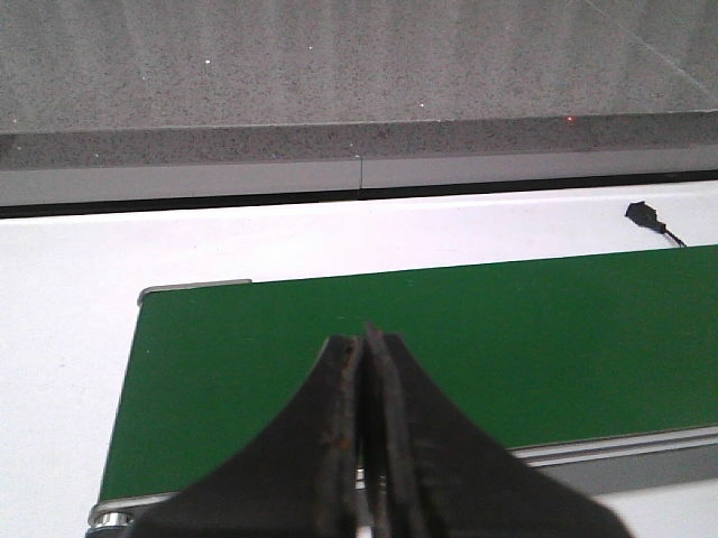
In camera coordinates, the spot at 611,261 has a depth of 0.430 metres.
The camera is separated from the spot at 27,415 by 0.396 metres.
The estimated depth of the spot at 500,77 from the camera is 0.621 metres.
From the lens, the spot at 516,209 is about 0.596 metres away.
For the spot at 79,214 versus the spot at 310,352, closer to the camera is the spot at 310,352.
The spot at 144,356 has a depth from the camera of 0.355 metres.
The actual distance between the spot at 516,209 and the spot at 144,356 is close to 0.406 metres.
